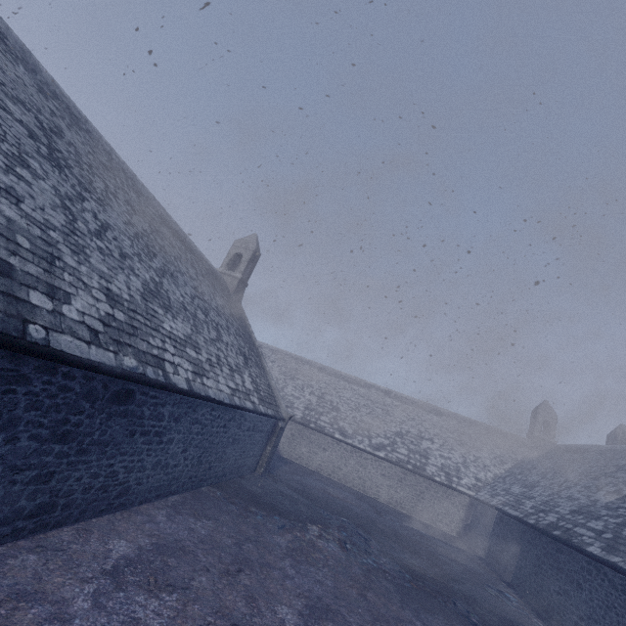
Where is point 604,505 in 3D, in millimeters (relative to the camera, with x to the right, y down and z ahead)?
(12571, 8275, 13477)

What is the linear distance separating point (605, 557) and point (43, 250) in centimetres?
1738

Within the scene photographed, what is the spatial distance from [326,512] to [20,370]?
13.5 meters

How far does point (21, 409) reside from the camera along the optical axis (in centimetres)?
437

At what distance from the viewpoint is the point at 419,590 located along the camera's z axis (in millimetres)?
9578

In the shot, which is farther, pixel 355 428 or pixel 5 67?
pixel 355 428

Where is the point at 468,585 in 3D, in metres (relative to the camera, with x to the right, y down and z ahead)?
(5.96, 10.47, 12.03)

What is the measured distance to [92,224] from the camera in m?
7.01

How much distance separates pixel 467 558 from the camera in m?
16.3

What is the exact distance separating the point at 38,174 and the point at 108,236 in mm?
1722

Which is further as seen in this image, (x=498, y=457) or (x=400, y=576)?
(x=498, y=457)

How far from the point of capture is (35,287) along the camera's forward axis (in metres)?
4.60

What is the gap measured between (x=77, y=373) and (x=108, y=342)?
2.40 feet

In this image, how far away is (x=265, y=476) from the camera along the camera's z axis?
15.8 meters

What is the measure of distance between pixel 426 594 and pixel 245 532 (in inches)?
236

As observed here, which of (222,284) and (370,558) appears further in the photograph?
(222,284)

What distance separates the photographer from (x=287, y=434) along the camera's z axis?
2550 cm

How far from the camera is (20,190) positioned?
524 cm

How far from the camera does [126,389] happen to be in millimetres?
6098

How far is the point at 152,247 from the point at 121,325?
4.52 metres

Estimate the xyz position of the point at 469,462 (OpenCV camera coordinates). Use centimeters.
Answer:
(1245, 1182, 2481)

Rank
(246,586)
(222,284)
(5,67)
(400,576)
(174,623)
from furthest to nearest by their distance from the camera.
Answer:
1. (222,284)
2. (400,576)
3. (5,67)
4. (246,586)
5. (174,623)

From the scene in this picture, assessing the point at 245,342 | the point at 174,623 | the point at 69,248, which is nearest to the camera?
the point at 174,623
